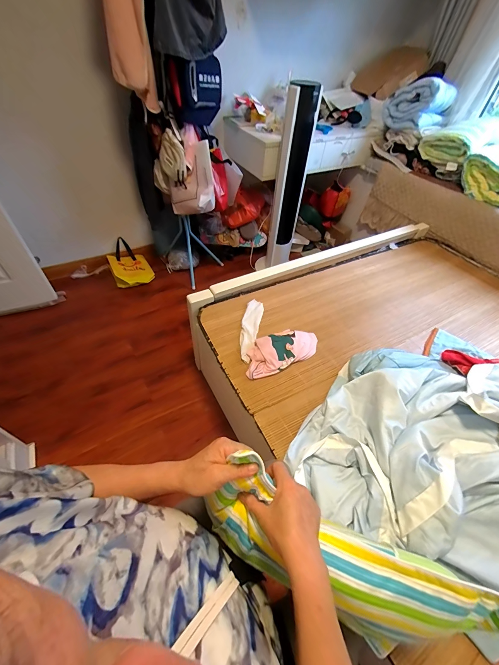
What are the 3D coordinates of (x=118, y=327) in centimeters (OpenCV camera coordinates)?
(-78.5, -3.1, 162.2)

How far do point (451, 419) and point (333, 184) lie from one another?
172.5cm

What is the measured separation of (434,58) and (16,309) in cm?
303.1

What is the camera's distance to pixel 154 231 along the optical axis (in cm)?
187.5

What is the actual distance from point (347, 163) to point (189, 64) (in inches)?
44.34

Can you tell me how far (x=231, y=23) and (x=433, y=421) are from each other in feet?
6.799

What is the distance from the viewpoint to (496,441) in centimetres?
66.5

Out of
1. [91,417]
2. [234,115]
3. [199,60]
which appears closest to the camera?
[199,60]

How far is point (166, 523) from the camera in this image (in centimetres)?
32.0

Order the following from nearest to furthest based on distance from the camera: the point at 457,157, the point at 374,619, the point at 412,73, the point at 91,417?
the point at 374,619 < the point at 91,417 < the point at 457,157 < the point at 412,73

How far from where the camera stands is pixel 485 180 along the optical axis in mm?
1364

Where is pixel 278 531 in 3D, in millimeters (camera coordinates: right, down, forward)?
(36, 247, 337)

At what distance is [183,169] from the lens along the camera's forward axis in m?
1.309

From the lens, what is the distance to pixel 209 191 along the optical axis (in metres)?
1.362

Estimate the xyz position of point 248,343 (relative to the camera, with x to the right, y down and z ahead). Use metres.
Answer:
(-0.005, 0.039, 1.000)

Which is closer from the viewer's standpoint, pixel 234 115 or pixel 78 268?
pixel 234 115

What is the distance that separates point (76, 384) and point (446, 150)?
2.343 meters

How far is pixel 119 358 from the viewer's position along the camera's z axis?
59.51 inches

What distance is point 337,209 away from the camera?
2.052 metres

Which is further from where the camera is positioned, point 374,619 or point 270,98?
point 270,98

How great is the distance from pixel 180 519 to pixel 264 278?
0.952 m

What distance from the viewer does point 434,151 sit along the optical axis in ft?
4.978

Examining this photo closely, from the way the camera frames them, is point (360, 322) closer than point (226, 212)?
Yes
